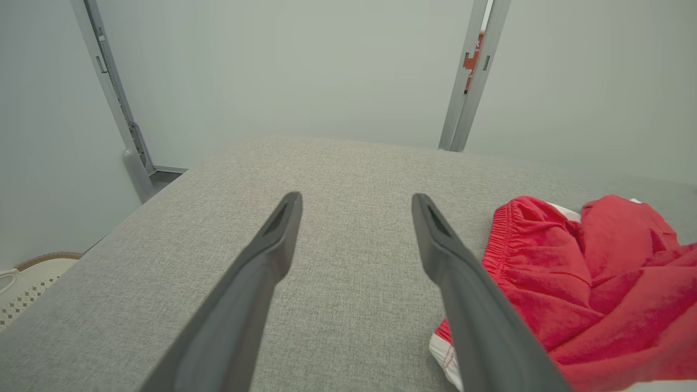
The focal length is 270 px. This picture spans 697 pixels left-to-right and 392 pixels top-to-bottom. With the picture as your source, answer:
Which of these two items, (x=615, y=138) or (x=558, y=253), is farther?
(x=615, y=138)

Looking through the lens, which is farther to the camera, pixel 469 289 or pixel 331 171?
pixel 331 171

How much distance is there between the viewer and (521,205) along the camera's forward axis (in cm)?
25.7

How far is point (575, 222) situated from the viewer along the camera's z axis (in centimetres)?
25.1

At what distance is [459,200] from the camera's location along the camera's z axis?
0.322 meters

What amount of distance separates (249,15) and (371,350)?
0.764m

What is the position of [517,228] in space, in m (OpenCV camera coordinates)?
(0.157, 0.039, 0.245)

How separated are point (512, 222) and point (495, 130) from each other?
587 millimetres

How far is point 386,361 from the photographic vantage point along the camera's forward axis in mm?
178

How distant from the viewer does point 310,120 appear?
2.579ft

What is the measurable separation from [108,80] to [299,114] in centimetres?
45.3

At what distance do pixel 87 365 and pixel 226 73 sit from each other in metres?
0.737

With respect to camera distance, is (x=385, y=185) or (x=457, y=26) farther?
(x=457, y=26)

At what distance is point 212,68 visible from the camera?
0.733 metres

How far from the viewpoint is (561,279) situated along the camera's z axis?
192 mm

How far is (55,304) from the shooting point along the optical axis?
0.666 feet

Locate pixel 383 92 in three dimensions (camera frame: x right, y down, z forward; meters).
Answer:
(0.095, -0.256, 0.722)
